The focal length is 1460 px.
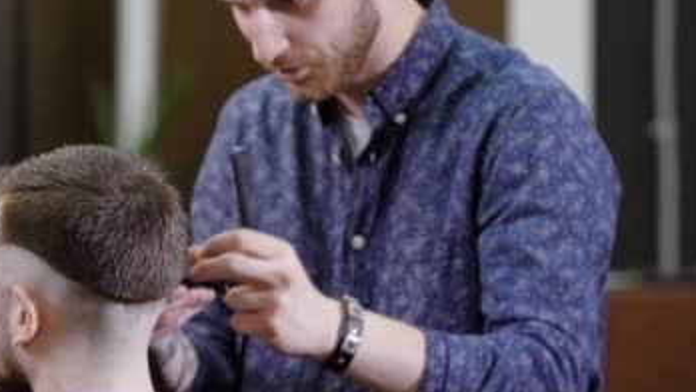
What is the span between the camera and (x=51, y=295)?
1592mm

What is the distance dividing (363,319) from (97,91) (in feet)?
12.3

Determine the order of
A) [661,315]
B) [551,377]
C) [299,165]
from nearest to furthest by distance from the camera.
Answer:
[551,377] < [299,165] < [661,315]

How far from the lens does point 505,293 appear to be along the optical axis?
66.1 inches

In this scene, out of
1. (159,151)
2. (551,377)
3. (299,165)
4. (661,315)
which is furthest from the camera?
(159,151)

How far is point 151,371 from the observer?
181 cm

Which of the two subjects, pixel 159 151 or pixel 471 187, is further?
pixel 159 151

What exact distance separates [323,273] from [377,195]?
0.13 metres

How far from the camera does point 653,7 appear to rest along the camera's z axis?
5430 mm

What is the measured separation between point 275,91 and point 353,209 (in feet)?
0.79

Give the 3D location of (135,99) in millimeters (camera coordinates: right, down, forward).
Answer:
(-829, -378, 5670)

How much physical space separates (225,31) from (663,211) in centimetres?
178

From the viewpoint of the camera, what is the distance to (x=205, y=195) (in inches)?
79.5

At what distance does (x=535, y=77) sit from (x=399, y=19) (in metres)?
0.20

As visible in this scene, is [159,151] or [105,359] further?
[159,151]

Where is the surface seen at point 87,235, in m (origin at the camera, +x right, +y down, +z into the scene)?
(-0.28, 0.04, 1.57)

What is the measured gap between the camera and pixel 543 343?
5.35 feet

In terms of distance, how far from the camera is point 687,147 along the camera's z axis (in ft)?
17.9

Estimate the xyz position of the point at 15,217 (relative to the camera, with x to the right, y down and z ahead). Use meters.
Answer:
(-0.36, 0.02, 1.58)

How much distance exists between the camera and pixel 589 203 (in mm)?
1731

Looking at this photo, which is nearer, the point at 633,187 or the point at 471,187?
the point at 471,187

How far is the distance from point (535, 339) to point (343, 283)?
33 centimetres

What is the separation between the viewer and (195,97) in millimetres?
5594
